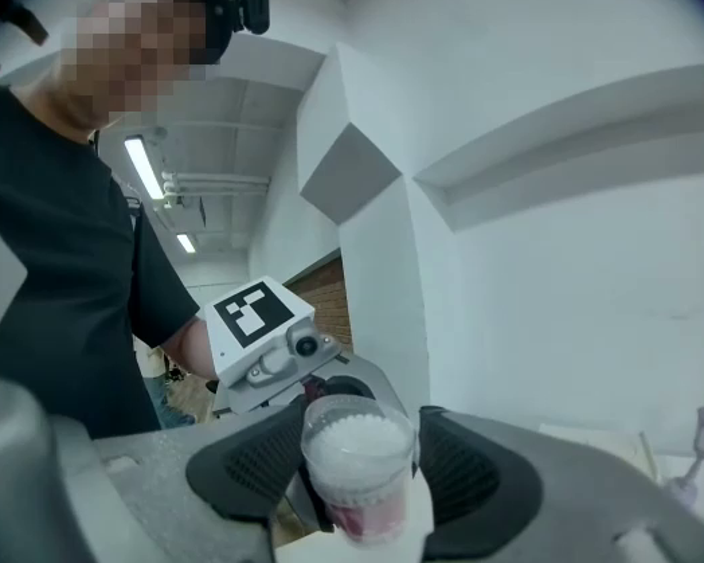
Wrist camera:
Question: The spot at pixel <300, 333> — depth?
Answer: The depth is 15.4 cm.

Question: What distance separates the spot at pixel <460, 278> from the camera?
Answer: Close to 60.9 cm.

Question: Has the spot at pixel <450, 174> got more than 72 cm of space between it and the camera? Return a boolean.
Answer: false

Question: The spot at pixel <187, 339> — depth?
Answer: Estimated at 26.8 cm.

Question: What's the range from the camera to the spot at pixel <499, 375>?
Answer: 48.7 cm, roughly.

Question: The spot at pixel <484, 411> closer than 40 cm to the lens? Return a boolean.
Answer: false

